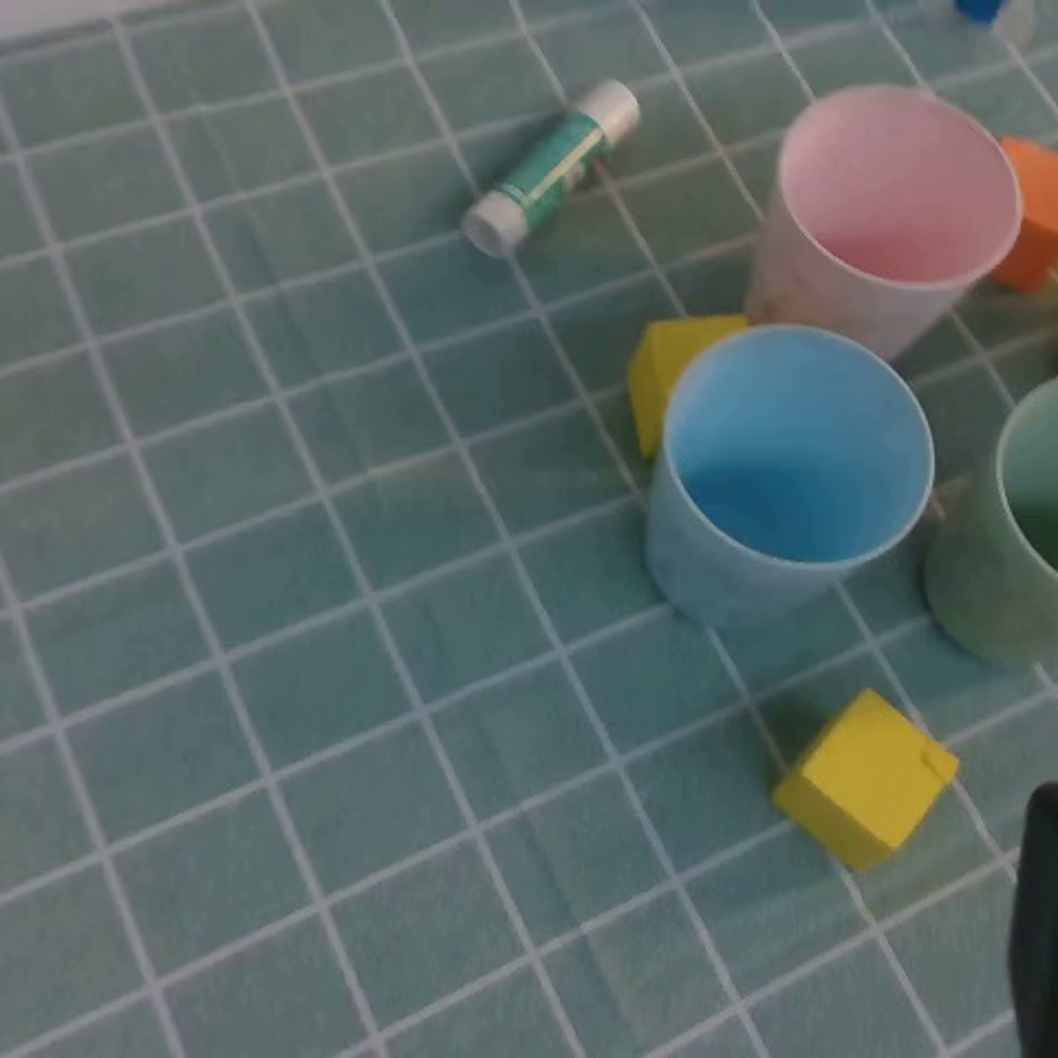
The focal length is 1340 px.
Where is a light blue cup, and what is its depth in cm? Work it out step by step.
Pixel: (794, 472)
Edge pixels: (647, 553), (899, 378)
Span in the image = √((899 - 647)² + (553 - 378)²) = 307 px
Actual span ≈ 9.5 cm
Distance from the camera = focal length · actual span / span in the image = 1340 · 9.5 / 307 = 41.5 cm
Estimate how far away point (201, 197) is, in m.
0.470
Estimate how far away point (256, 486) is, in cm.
42.9
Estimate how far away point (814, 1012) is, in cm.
39.1
